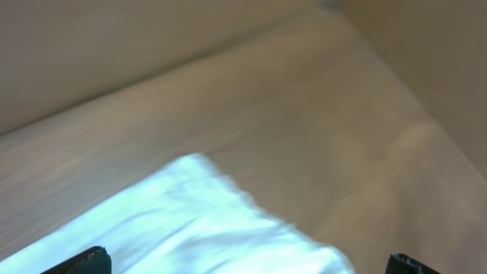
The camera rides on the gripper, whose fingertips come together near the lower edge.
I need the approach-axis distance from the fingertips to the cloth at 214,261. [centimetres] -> 23.3
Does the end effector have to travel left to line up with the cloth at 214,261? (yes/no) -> yes
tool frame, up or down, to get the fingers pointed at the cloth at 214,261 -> down
